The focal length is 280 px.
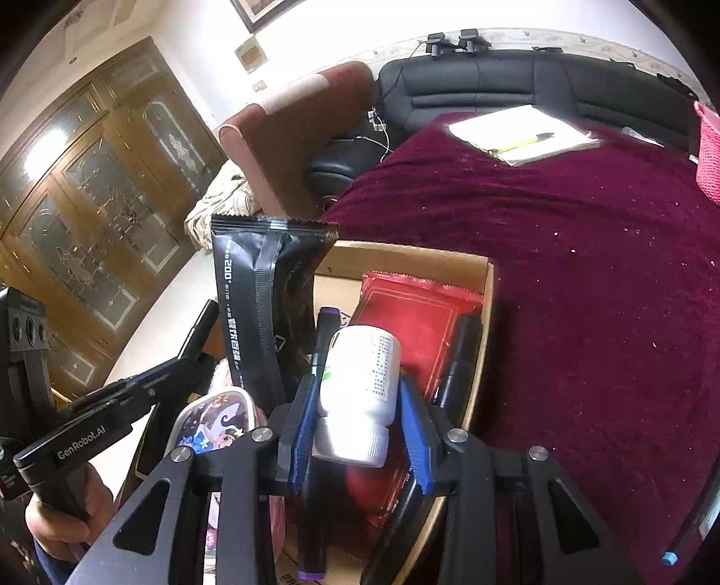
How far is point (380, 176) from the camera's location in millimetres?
323

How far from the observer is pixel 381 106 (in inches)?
44.69

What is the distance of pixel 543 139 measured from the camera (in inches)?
10.33

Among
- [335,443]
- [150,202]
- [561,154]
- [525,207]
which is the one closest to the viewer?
[335,443]

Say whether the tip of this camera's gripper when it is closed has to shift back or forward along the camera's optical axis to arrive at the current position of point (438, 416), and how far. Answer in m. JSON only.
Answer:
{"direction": "back", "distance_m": 0.041}

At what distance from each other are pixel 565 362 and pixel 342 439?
139mm

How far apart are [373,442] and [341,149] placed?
4.200ft

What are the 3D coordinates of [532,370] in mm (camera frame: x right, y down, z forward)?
(105, 36, 138)

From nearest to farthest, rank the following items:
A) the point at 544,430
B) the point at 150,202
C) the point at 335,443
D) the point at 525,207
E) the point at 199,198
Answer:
the point at 335,443 → the point at 544,430 → the point at 525,207 → the point at 150,202 → the point at 199,198

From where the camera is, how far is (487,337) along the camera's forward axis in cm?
12.7

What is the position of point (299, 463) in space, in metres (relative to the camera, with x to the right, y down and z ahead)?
(-0.016, 0.045, 0.070)

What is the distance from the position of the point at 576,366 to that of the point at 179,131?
3.293 m

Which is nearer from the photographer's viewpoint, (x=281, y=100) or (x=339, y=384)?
(x=339, y=384)

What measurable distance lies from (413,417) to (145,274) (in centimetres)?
302.8

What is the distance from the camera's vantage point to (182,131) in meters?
2.011

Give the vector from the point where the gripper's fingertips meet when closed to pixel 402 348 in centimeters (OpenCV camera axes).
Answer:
(2.3, -1.6, 1.4)

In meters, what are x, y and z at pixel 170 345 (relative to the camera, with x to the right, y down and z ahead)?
(-1.401, 0.267, 1.748)

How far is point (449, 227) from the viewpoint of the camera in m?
0.233

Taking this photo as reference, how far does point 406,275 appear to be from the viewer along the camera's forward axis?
184 mm

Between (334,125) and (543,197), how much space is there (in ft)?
4.238

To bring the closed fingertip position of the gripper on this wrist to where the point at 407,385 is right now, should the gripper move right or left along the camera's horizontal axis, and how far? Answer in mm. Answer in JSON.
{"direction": "right", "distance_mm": 20}

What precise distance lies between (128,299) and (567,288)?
3.103 m

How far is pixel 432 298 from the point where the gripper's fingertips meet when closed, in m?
0.069

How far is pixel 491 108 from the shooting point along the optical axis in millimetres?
851

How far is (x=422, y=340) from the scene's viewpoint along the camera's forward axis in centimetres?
14.3

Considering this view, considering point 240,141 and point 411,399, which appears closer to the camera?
point 411,399
